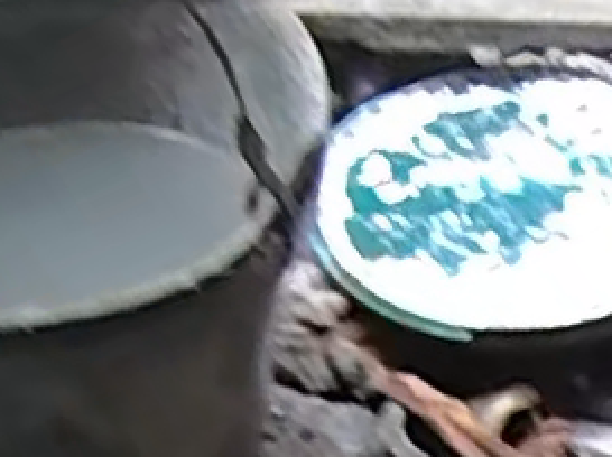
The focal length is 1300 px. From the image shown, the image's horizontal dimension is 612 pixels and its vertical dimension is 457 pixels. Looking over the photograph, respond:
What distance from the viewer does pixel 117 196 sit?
2.903ft

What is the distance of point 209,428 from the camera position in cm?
74.0

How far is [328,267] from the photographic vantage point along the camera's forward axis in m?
0.930

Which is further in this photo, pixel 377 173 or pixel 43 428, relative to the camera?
pixel 377 173

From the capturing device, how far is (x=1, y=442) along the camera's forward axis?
0.682 m

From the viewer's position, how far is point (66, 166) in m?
0.882

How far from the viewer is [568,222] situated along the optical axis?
938mm

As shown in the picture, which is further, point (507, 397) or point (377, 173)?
point (377, 173)

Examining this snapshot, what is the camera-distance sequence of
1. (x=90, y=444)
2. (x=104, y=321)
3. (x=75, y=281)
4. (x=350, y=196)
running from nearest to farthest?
(x=104, y=321)
(x=90, y=444)
(x=75, y=281)
(x=350, y=196)

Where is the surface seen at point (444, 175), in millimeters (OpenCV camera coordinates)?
(106, -40, 1006)

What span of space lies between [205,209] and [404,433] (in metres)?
0.205

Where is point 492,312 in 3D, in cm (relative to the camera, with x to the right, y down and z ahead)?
(12.8, 5.8, 90.2)

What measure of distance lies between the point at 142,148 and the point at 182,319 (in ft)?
0.955

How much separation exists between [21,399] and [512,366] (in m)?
0.406

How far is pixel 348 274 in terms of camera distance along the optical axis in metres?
0.935

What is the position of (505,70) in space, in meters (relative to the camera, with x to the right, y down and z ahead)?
(0.166, -0.131, 1.101)

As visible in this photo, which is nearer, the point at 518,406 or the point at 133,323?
the point at 133,323

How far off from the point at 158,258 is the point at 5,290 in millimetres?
105

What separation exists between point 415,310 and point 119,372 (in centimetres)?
32.3

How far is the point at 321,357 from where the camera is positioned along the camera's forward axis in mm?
946

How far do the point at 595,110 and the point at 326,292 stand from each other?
0.267 metres

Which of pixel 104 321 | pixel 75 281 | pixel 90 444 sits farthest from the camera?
pixel 75 281

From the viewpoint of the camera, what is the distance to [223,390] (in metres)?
0.716
